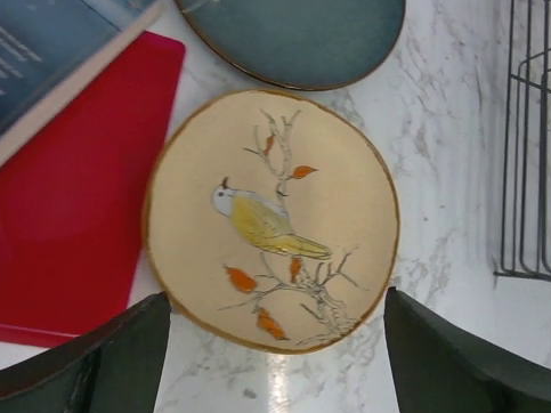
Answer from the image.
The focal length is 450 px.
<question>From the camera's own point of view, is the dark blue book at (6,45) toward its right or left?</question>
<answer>left</answer>
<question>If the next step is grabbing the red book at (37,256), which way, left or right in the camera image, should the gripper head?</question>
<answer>left</answer>
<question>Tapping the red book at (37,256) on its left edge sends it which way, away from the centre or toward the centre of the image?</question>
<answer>toward the centre</answer>
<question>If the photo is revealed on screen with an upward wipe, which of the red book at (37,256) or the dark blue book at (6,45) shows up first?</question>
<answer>the red book</answer>
